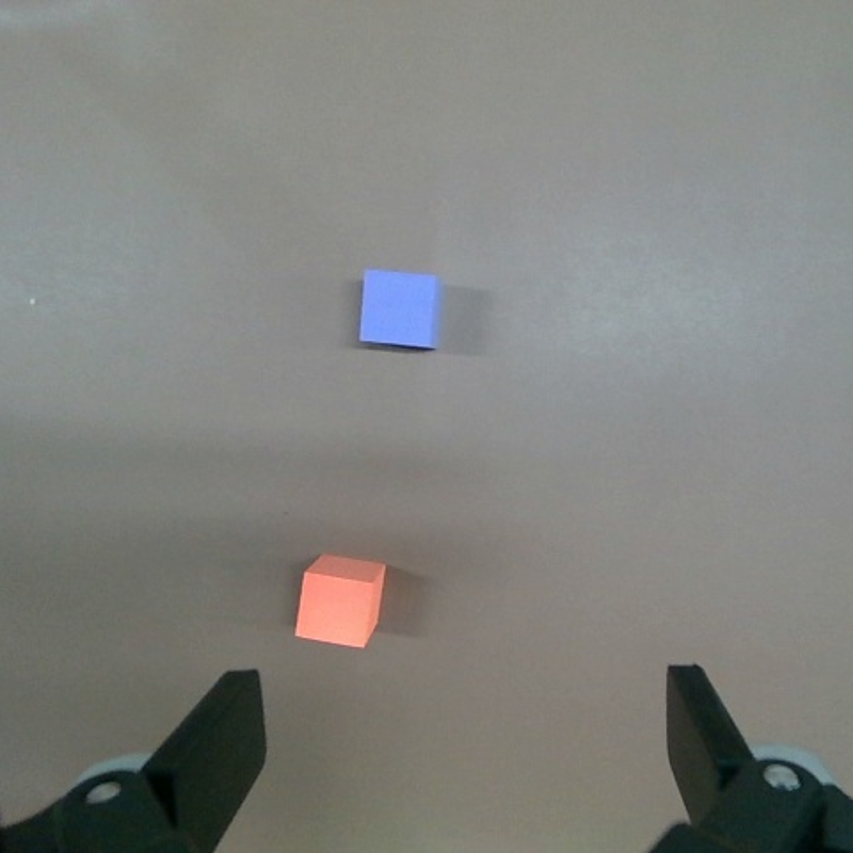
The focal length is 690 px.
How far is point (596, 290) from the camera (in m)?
0.628
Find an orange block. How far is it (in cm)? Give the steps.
Location: (342, 587)
Opposite edges: (333, 643), (347, 559)
Size in pixels = √((347 - 333)² + (643 - 559)²) = 85 px
Physical size ≈ 7.6 cm
Depth = focal length · physical size / size in pixels = 690 · 7.6 / 85 = 61.7 cm
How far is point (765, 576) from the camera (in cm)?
65.7
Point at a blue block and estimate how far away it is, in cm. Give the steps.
Location: (402, 301)
Opposite edges: (362, 305), (437, 312)
Size in pixels = √((437 - 362)² + (312 - 305)²) = 75 px
Physical size ≈ 6.3 cm
Depth = focal length · physical size / size in pixels = 690 · 6.3 / 75 = 58.0 cm
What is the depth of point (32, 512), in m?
0.659
